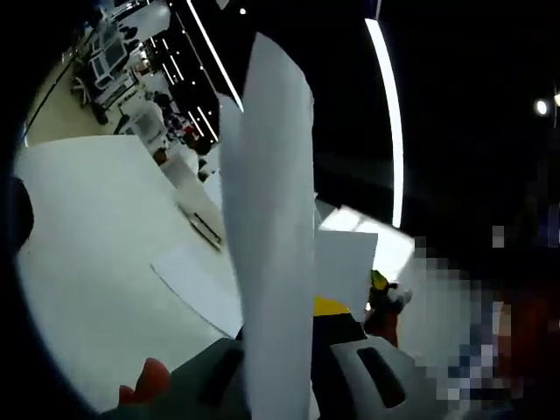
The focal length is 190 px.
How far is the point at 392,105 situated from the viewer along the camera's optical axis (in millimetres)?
1374

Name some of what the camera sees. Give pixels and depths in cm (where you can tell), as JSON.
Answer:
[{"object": "white table", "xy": [87, 236]}, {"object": "white printer", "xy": [197, 214], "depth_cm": 82.1}]

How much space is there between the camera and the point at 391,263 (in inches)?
100.73

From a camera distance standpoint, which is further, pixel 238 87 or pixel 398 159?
pixel 238 87

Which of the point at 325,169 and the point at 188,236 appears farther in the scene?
the point at 325,169

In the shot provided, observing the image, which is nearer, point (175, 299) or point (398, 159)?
point (175, 299)

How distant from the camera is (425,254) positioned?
2.400 meters

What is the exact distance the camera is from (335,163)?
330.4 centimetres

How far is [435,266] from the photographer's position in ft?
7.132

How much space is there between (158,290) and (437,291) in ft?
9.828

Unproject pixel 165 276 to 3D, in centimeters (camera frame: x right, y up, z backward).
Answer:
(-22.0, -11.1, -24.0)

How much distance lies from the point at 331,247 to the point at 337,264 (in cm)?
3.3

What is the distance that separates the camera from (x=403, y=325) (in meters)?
1.801

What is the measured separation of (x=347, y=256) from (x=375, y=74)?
2.306m

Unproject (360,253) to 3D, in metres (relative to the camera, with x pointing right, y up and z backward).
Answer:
(0.115, -0.076, -0.312)

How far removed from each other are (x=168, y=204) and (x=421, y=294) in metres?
2.941

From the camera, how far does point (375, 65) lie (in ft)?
4.909

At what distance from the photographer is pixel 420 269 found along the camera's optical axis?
2.272m
